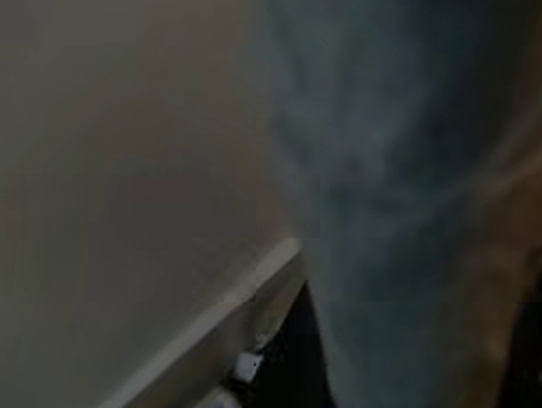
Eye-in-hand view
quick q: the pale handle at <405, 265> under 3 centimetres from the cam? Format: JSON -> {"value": false}
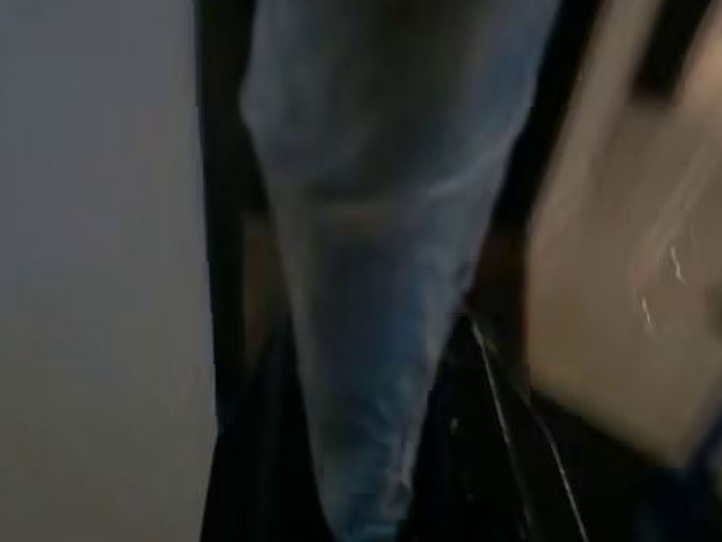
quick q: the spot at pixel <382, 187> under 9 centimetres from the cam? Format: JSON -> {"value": true}
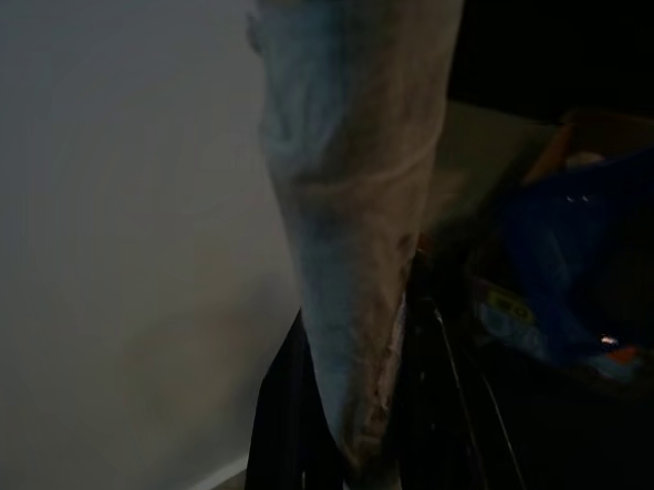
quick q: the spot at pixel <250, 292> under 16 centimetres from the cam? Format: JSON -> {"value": false}
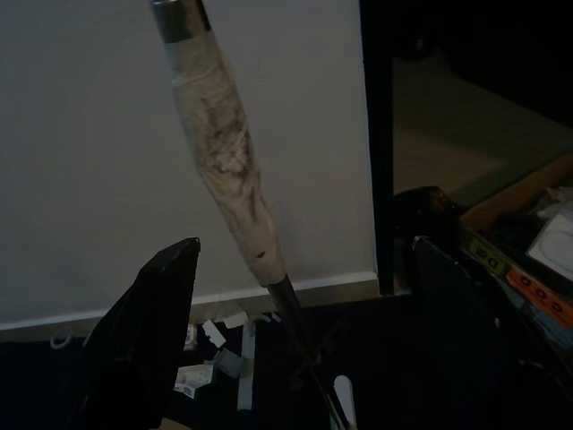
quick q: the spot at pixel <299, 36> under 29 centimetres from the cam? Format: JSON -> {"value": false}
